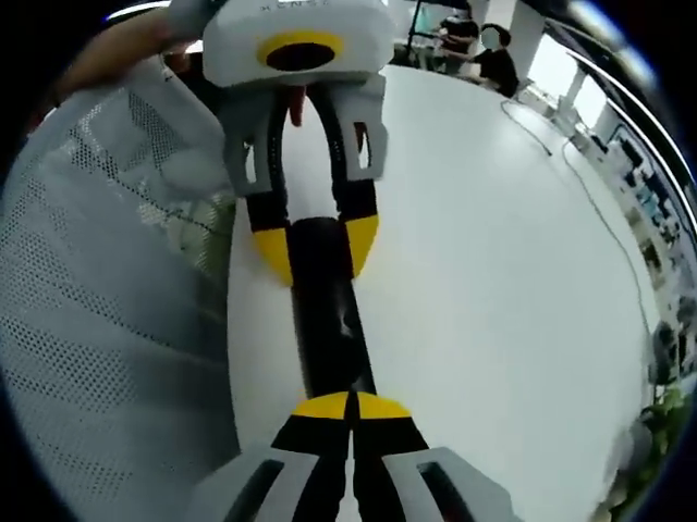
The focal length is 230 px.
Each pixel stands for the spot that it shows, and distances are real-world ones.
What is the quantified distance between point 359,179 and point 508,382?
184 millimetres

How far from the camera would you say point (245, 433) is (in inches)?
4.65

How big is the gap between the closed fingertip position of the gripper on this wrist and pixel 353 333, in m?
0.027

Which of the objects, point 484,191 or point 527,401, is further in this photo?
point 484,191

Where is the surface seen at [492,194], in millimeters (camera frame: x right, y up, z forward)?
(174, 103, 225)

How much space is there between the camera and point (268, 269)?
0.556ft

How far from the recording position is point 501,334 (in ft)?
0.508

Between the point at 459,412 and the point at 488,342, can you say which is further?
the point at 488,342

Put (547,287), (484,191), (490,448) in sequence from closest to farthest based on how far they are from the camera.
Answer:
(490,448), (547,287), (484,191)

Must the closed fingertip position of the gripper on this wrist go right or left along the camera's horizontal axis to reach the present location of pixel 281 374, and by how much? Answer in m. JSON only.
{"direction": "left", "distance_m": 0.055}

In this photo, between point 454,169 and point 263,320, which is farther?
point 454,169

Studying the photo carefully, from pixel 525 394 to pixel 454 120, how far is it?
1.397 feet

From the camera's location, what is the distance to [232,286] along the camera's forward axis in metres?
0.162

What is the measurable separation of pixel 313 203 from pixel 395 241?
0.081m

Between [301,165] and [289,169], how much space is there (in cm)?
1.3

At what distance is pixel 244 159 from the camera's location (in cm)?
10.4

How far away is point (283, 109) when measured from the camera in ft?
0.329

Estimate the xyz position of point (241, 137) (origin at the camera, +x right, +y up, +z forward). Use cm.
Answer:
(-5.7, 7.5, 9.5)

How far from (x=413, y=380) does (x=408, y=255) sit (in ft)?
0.316

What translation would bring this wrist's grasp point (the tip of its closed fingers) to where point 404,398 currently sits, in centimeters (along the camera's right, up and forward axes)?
(2.6, -2.3, 0.7)

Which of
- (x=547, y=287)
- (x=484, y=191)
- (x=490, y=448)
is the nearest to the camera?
(x=490, y=448)

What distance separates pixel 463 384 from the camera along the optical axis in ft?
0.455

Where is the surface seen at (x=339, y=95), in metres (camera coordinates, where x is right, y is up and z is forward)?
(-0.005, 0.093, 0.088)

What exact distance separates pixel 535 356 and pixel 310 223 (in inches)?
8.89

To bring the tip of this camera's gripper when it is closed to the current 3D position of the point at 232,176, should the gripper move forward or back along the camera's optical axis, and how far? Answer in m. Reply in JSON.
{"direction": "back", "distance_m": 0.021}

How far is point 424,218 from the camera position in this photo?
0.198 metres

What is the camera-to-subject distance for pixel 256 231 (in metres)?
0.127
